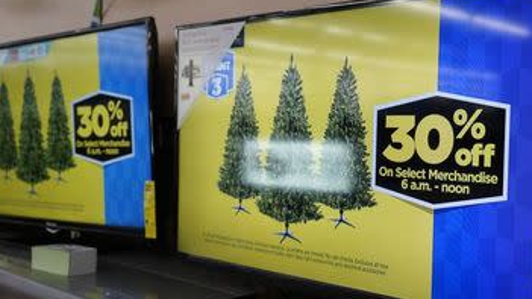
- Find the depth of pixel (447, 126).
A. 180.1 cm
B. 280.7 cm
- A
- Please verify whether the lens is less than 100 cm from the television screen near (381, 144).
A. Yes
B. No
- B
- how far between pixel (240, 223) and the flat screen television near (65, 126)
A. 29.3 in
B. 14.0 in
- A
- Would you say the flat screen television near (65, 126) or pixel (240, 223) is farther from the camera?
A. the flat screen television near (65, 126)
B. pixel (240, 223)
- A
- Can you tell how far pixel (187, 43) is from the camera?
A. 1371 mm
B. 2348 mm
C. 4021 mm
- B
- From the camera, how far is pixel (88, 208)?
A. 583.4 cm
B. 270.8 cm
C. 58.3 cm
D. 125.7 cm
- B
